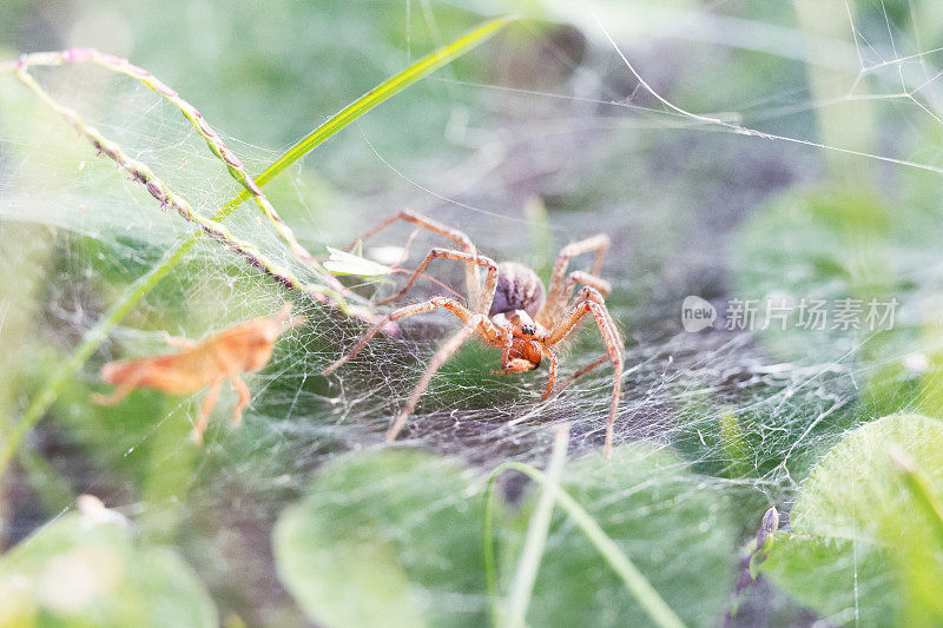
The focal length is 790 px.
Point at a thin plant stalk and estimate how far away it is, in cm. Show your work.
Location: (197, 126)
Opposite edges: (70, 48), (343, 286)
Apparent span = sqrt((343 - 70)^2 + (286 - 48)^2) = 362 px
Actual span ≈ 3.6 cm
Depth = focal length * actual span / apparent span = 790 * 3.6 / 362 = 7.9 cm
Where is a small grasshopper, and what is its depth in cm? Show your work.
Location: (203, 365)
Opposite edges: (94, 401), (304, 321)
Apparent span = sqrt((304 - 94)^2 + (401 - 321)^2) = 225 px
Actual span ≈ 2.2 cm
Depth = focal length * actual span / apparent span = 790 * 2.2 / 225 = 7.7 cm
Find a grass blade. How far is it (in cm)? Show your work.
Location: (376, 100)
Opposite edges: (223, 206), (510, 15)
Apparent span = sqrt((510 - 223)^2 + (206 - 15)^2) = 345 px
Actual span ≈ 3.6 cm
Depth = focal length * actual span / apparent span = 790 * 3.6 / 345 = 8.2 cm
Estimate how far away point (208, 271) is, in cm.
9.3
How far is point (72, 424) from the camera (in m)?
0.098
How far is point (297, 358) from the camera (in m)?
0.093
